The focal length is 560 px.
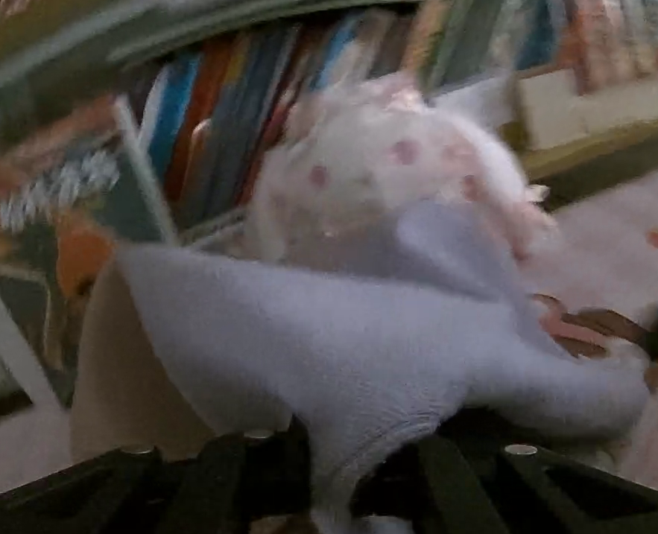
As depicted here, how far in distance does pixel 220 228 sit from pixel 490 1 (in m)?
0.341

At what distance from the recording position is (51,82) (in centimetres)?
62.8

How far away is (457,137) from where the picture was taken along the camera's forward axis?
0.388m

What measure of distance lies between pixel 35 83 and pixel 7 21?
28.2 centimetres

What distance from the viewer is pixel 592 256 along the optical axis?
0.394m

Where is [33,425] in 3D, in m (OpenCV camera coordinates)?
(-0.277, 0.148, 0.457)

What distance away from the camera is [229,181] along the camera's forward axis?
524 millimetres

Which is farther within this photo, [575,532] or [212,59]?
[212,59]

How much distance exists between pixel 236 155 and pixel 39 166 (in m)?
0.185

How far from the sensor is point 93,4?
0.415m

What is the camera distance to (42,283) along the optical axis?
430 millimetres

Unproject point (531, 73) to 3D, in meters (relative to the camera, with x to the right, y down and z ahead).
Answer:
(0.194, -0.187, 0.490)

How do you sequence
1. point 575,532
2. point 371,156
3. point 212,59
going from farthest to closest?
point 212,59 > point 371,156 > point 575,532

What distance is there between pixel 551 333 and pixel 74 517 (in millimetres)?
325

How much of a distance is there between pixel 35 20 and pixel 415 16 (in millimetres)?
343

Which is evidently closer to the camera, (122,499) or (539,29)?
(122,499)

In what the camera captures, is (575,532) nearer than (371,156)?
Yes

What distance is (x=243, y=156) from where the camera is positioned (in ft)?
1.692

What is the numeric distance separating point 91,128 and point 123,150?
0.033 m

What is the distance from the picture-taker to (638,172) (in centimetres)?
48.0

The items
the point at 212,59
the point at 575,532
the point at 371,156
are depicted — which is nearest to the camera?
the point at 575,532

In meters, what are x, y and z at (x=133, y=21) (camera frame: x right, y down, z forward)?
(-0.188, -0.235, 0.476)

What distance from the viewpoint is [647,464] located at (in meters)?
0.228
